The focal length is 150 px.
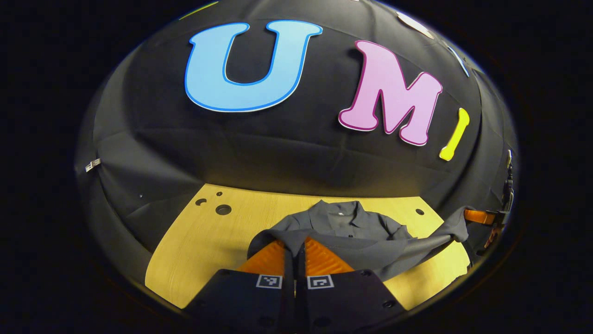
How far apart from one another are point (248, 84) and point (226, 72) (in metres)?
0.07

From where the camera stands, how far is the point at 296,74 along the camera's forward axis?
0.872 ft

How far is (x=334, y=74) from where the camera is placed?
0.880 ft

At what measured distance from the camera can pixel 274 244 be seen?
0.385 ft

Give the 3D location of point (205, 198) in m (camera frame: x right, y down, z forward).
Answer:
(-0.333, 0.119, 0.459)

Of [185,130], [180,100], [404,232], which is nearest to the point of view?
[180,100]

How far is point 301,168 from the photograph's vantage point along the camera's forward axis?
451 millimetres

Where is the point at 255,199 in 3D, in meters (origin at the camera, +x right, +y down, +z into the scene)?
(-0.150, 0.122, 0.513)

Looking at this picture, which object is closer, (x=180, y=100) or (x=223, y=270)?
(x=223, y=270)

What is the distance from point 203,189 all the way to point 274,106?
0.46 meters

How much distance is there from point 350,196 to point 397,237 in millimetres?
273

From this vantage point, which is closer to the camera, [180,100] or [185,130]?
[180,100]

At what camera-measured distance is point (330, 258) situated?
0.09 meters

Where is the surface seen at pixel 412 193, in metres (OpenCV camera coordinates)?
(0.598, 0.138, 0.582)

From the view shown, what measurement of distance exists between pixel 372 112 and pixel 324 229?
0.40m

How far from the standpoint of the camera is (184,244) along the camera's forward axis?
266 millimetres

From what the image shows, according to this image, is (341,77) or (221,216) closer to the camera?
(341,77)

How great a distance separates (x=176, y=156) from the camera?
39.0 cm

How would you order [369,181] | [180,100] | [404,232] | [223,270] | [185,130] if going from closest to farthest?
[223,270] < [180,100] < [185,130] < [404,232] < [369,181]

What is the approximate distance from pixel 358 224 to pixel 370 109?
403 millimetres

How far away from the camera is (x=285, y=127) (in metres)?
0.35

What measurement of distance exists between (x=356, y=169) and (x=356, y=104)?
0.24 m

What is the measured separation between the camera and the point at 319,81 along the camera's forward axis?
280mm
